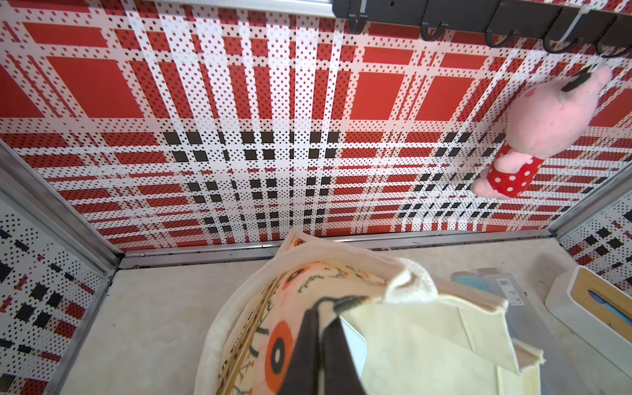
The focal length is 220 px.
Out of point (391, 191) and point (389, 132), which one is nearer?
point (389, 132)

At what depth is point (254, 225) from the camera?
1.735 ft

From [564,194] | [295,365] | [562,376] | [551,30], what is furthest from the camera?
[564,194]

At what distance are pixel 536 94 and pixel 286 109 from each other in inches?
14.11

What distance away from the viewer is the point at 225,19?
0.805ft

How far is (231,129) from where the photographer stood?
1.131 feet

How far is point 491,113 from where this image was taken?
1.294 ft

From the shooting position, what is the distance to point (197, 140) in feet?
1.141

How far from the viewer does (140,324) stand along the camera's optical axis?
0.405m

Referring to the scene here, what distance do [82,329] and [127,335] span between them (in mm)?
130

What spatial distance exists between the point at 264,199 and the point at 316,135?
0.181 meters

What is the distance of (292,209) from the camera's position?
0.509m

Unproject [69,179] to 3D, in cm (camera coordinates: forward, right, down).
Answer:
(35.5, -40.1, -2.4)

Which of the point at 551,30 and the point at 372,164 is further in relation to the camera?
the point at 372,164

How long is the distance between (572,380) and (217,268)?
27.55 inches

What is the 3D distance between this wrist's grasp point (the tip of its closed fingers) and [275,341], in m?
0.021

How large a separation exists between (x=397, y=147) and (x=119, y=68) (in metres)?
0.423

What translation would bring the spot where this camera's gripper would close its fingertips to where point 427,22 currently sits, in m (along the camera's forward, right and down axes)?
(0.142, 0.116, -0.224)

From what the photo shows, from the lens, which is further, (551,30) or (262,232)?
(262,232)

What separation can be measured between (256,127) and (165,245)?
37.8 cm

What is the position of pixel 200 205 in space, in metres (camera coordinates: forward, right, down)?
(0.450, -0.240, 0.019)

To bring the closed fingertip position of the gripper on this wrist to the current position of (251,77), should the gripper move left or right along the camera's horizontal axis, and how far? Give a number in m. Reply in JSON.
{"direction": "left", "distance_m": 0.089}

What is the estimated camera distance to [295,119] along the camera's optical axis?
1.141ft

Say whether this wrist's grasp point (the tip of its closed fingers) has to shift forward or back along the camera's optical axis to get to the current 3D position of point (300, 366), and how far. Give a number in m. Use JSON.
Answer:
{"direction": "back", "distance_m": 0.031}

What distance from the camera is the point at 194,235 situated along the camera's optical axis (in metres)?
0.515

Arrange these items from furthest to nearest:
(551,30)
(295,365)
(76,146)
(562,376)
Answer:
(562,376)
(76,146)
(551,30)
(295,365)

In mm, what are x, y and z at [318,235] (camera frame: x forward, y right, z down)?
(595, 0, 101)
